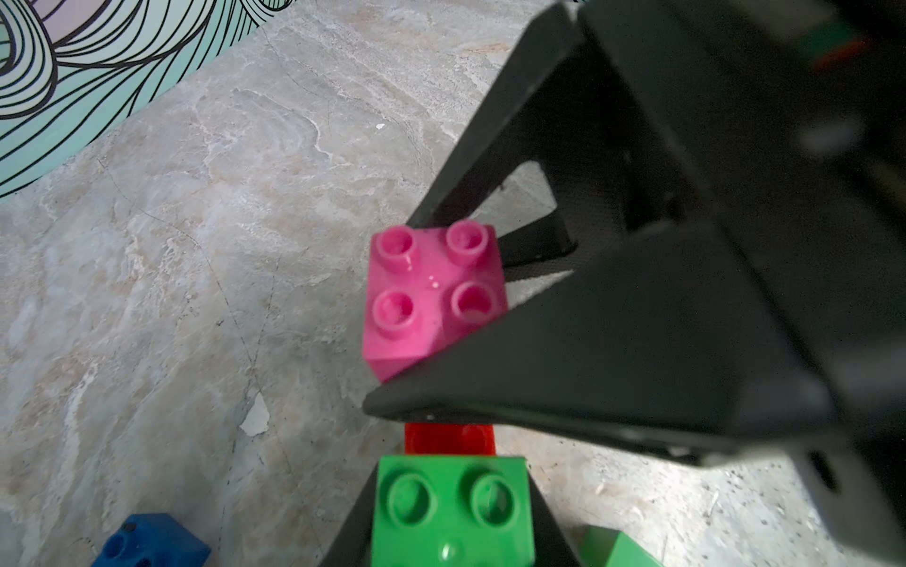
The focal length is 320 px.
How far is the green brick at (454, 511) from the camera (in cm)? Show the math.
Real size ≈ 3.0 cm
Edges: (374, 511), (530, 511)
Size in the image = 530 − 374 = 156 px
Depth = focal length × real size ÷ size in the image = 320 × 3.0 ÷ 156 = 6.2 cm
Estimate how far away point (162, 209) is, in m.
0.254
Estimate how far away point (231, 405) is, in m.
0.175
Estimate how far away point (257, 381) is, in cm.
18.1
